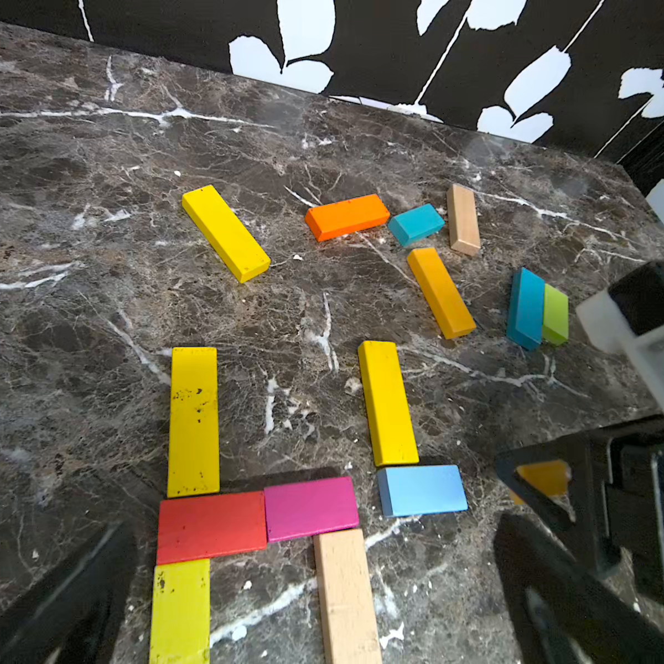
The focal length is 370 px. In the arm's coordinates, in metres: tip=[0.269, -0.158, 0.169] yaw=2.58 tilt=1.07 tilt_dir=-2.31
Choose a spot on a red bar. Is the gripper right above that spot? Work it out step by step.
Red bar: pixel (211, 526)
Where the gripper would land: (233, 558)
Offset right in the picture ≈ -0.014 m
Offset up in the picture ≈ 0.015 m
Picture right, in the arm's axes = (cos(yaw), sin(yaw)) = (cos(2.58), sin(2.58)) = (-0.846, 0.533)
Picture up, in the arm's axes = (-sin(yaw), cos(yaw)) = (-0.533, -0.846)
Move = offset right · picture right + offset up · picture up = -0.014 · (-0.846, 0.533) + 0.015 · (-0.533, -0.846) = (0.004, -0.020) m
New position = tip + move = (0.269, -0.158) + (0.004, -0.020) = (0.273, -0.178) m
Distance to move = √(0.004² + (-0.020)²) = 0.02040 m
Lined up (within 0.02 m)? 0.02040 ≥ 0.02, so no
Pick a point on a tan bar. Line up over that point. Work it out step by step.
Tan bar: pixel (346, 597)
Where the gripper would land: (233, 558)
Offset right in the picture ≈ 0.068 m
Offset up in the picture ≈ -0.018 m
Picture right, in the arm's axes = (cos(yaw), sin(yaw)) = (cos(2.58), sin(2.58)) = (-0.846, 0.533)
Picture up, in the arm's axes = (-sin(yaw), cos(yaw)) = (-0.533, -0.846)
Move = offset right · picture right + offset up · picture up = 0.068 · (-0.846, 0.533) + (-0.018) · (-0.533, -0.846) = (-0.048, 0.051) m
New position = tip + move = (0.269, -0.158) + (-0.048, 0.051) = (0.221, -0.107) m
Distance to move = √((-0.048)² + 0.051²) = 0.070 m
Lined up already (within 0.02 m)? 0.070 ≥ 0.02, so no
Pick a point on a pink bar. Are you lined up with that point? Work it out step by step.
Pink bar: pixel (310, 509)
Where the gripper would land: (233, 558)
Offset right in the picture ≈ 0.045 m
Offset up in the picture ≈ 0.025 m
Picture right, in the arm's axes = (cos(yaw), sin(yaw)) = (cos(2.58), sin(2.58)) = (-0.846, 0.533)
Picture up, in the arm's axes = (-sin(yaw), cos(yaw)) = (-0.533, -0.846)
Move = offset right · picture right + offset up · picture up = 0.045 · (-0.846, 0.533) + 0.025 · (-0.533, -0.846) = (-0.051, 0.003) m
New position = tip + move = (0.269, -0.158) + (-0.051, 0.003) = (0.218, -0.155) m
Distance to move = √((-0.051)² + 0.003²) = 0.051 m
Lined up (within 0.02 m)? 0.051 ≥ 0.02, so no
